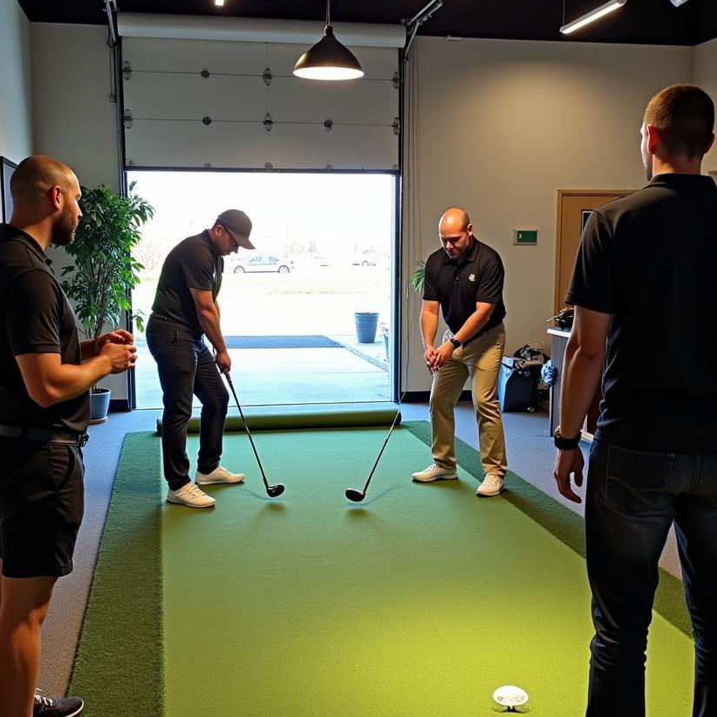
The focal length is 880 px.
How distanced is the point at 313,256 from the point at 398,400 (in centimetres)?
211

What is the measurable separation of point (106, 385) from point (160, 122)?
2474 mm

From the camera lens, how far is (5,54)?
21.6 ft

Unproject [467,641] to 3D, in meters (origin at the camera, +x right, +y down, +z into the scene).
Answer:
(0.40, 1.04, 3.23)

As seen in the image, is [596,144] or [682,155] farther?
[596,144]

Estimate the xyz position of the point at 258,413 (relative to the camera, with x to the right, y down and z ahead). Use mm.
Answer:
(-841, 460, 7393)

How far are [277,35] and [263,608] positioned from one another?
600 centimetres

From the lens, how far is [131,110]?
7991 mm

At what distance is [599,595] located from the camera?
81.3 inches

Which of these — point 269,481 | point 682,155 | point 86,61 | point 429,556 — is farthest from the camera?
point 86,61

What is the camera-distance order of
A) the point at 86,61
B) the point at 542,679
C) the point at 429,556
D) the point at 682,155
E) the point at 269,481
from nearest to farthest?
the point at 682,155
the point at 542,679
the point at 429,556
the point at 269,481
the point at 86,61

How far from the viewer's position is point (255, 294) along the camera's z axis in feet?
37.2

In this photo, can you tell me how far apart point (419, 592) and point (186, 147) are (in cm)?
561

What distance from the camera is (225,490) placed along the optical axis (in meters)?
5.24

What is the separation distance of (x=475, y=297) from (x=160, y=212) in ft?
14.0

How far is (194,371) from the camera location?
4.91 meters

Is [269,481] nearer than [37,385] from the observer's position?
No

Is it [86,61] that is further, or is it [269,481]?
[86,61]

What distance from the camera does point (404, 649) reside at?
316cm

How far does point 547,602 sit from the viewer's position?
361cm

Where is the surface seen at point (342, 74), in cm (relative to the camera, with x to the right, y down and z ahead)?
(-11, -193, 602)

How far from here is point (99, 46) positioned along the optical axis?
25.9 ft

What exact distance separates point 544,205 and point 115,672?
6945 millimetres
